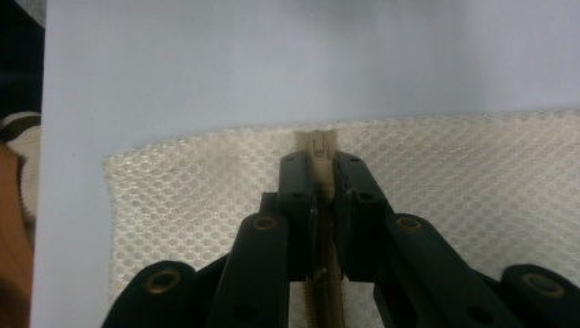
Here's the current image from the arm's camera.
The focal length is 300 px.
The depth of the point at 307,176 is 8cm.
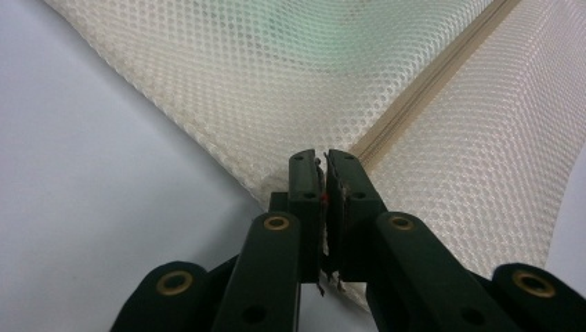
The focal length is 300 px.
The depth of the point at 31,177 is 11cm.
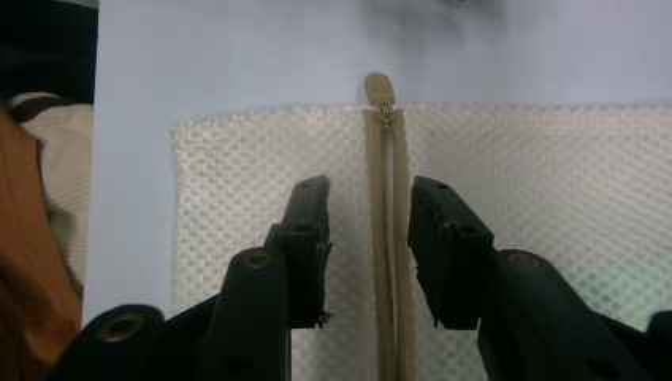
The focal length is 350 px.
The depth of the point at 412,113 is 14cm.
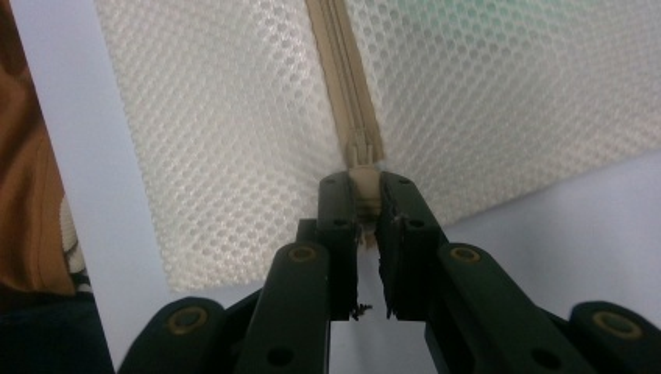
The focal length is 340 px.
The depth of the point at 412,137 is 13cm.
